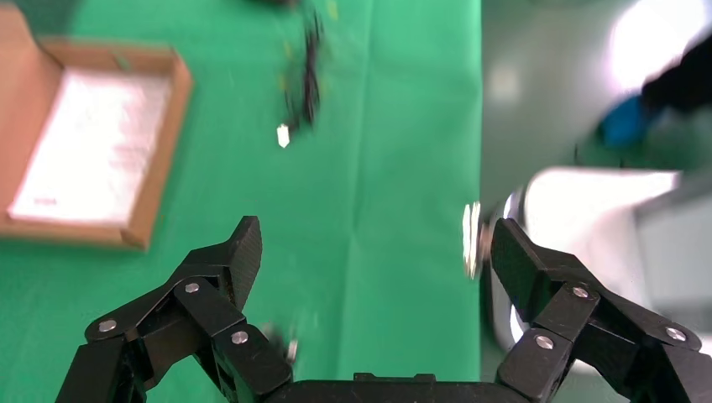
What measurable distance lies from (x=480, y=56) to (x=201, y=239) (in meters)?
0.428

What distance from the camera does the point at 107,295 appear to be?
1.276 feet

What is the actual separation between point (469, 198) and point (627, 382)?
34.1cm

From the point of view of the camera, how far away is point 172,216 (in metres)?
0.418

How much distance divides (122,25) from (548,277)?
0.613m

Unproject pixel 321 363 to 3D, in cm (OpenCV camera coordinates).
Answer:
(-3.7, 16.1, 37.2)

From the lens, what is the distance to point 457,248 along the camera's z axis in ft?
1.346

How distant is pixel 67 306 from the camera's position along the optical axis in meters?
0.385

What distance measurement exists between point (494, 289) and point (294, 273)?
0.220 metres

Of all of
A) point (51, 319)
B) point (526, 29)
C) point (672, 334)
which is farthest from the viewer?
point (526, 29)

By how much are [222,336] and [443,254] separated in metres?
0.347

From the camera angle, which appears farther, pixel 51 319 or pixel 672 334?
pixel 51 319

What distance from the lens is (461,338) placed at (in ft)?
1.250

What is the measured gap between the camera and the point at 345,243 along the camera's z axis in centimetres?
41.0

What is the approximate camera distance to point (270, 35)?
0.502 metres

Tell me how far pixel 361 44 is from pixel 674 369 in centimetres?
49.6

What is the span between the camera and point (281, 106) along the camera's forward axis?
0.465 m

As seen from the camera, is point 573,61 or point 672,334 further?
point 573,61

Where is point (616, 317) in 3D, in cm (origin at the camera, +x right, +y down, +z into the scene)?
(7.2, 3.1, 10.0)

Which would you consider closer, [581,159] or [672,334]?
[672,334]

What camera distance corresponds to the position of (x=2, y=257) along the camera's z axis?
1.305 feet

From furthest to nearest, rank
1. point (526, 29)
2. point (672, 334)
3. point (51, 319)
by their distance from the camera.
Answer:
point (526, 29), point (51, 319), point (672, 334)

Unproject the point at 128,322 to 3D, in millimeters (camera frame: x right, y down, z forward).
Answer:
(-59, 30, 94)
